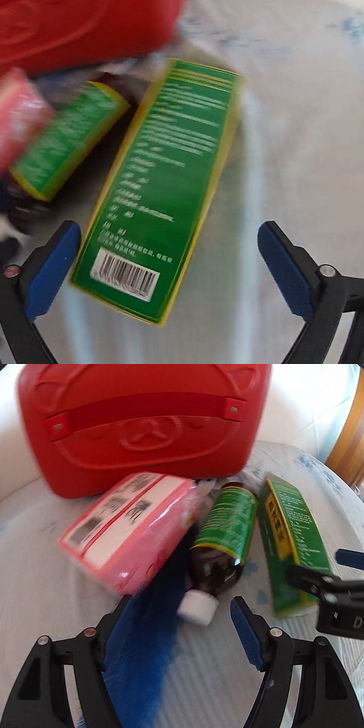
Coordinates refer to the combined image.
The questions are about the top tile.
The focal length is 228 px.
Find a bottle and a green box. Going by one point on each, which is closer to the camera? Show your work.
Bottle: at (67, 134), depth ~ 13.4 cm
Green box: at (163, 186), depth ~ 11.1 cm
Depths: 11.1 < 13.4
Closer to the camera: green box
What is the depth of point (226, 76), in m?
0.138
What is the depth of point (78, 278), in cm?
9.4
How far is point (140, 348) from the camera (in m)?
0.114
